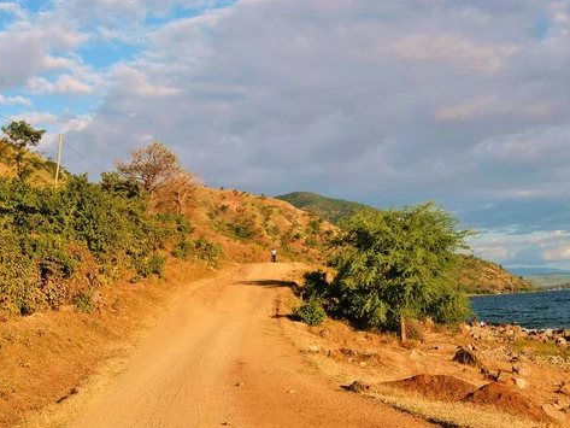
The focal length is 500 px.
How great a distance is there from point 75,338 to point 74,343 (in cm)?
49

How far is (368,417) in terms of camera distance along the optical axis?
11719mm

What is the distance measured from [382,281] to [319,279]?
693cm

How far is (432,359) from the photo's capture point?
2303 centimetres

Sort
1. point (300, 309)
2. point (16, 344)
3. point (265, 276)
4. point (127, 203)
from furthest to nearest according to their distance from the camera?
1. point (265, 276)
2. point (127, 203)
3. point (300, 309)
4. point (16, 344)

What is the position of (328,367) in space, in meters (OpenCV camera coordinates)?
(1.53, 5.44, 17.89)

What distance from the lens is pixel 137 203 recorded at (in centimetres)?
3456

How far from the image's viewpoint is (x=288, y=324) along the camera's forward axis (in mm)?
25291

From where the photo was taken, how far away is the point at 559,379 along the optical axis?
22571 mm

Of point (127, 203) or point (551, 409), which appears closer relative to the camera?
point (551, 409)

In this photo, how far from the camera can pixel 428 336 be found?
32.1m

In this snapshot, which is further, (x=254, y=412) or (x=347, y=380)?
(x=347, y=380)

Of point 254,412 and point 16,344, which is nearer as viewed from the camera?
point 254,412

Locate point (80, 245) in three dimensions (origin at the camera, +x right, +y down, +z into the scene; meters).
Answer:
(-9.35, 1.43, 22.33)

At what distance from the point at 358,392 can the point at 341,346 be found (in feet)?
29.6

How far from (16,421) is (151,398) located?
3.46 metres

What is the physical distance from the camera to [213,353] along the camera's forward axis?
19254 mm

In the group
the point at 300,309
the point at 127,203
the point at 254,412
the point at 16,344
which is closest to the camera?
the point at 254,412

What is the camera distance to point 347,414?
12094 mm

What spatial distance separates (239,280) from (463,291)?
16464 millimetres

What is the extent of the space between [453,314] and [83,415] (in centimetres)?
2345

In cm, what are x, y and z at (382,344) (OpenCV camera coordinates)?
(486, 651, 2534)

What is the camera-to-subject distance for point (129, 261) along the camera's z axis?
29.2 meters
